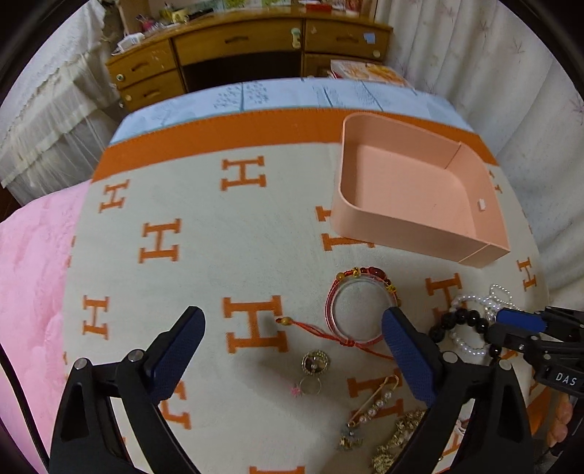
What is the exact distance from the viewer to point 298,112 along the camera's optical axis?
0.260 meters

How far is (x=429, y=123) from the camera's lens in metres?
0.269

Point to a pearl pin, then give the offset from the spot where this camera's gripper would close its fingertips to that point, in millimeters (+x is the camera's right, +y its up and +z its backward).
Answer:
(376, 401), offset (67, -85, -5)

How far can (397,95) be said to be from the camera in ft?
0.989

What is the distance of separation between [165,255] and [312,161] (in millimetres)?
174

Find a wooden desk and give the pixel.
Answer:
[237,39]

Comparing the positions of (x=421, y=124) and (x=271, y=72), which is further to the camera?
(x=271, y=72)

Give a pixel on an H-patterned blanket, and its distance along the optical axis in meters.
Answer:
[204, 204], 0.203 meters

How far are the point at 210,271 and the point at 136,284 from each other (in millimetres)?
78

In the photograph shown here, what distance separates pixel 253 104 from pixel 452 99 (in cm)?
58.6

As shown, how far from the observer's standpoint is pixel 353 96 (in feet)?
0.939

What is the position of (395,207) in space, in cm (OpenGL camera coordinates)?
(10.3, 3.9, -20.1)

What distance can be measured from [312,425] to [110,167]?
15.26 inches

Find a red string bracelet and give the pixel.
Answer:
(365, 272)

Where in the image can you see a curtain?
(511, 73)

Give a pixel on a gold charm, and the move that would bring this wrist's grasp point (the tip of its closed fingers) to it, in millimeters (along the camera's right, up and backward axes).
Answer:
(314, 361), offset (18, -50, -19)

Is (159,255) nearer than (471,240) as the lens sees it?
No

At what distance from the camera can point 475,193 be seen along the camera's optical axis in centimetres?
19.0

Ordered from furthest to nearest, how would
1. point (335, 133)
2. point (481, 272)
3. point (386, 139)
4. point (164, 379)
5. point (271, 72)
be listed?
point (271, 72)
point (335, 133)
point (386, 139)
point (481, 272)
point (164, 379)

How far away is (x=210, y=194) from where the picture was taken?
0.682 feet

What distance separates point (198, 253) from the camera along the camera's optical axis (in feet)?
0.602

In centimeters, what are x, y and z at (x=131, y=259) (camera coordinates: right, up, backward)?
(-15.7, -1.1, -18.1)

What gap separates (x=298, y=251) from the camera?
0.185 m
